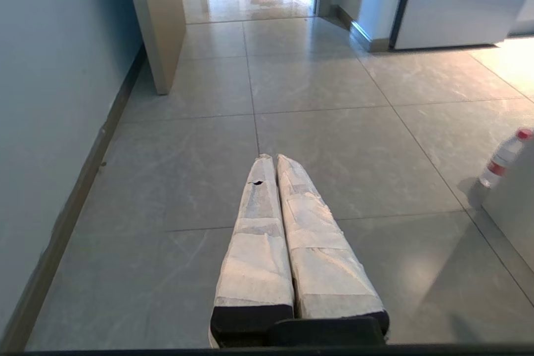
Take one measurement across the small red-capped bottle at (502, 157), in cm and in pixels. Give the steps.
Physical size ≈ 21.2 cm
Opposite edges: (482, 185), (525, 128)
Apparent size = √((525 - 482)² + (185 - 128)²) = 71 px
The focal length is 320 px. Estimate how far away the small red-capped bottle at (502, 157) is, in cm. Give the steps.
Distance from the camera = focal length × physical size / apparent size = 320 × 21.2 / 71 = 95.5 cm
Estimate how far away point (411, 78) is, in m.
1.60
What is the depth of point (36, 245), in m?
0.82
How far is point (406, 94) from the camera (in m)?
1.49
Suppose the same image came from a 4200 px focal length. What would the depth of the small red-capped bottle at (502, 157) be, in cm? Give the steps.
Distance from the camera = focal length × physical size / apparent size = 4200 × 21.2 / 71 = 1254.1 cm
